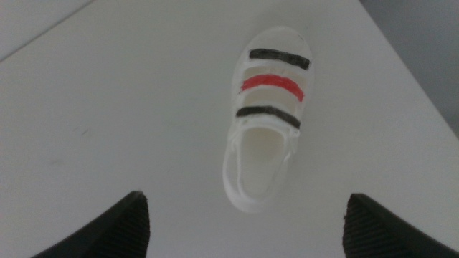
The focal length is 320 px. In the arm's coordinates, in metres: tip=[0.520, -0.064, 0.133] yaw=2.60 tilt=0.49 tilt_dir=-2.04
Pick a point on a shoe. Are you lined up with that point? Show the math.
Shoe: pixel (265, 122)
Spot straight below the gripper: (244, 196)
Error right in the image: about 0.013 m
Error up in the image: about 0.048 m
Image right, in the arm's axes = (cos(yaw), sin(yaw)) = (cos(2.60), sin(2.60)) = (-0.857, 0.516)
Image up, in the arm's axes = (-sin(yaw), cos(yaw)) = (-0.516, -0.857)
Move = error right * image right + error up * image up = 0.013 * (-0.857, 0.516) + 0.048 * (-0.516, -0.857) = (-0.036, -0.034) m
Goal = tip + move = (0.520, -0.064) + (-0.036, -0.034) = (0.484, -0.098) m
Length of the move = sqrt((-0.036)^2 + (-0.034)^2) = 0.050 m
Lined up (within 0.02 m)? 0.050 >= 0.02, so no
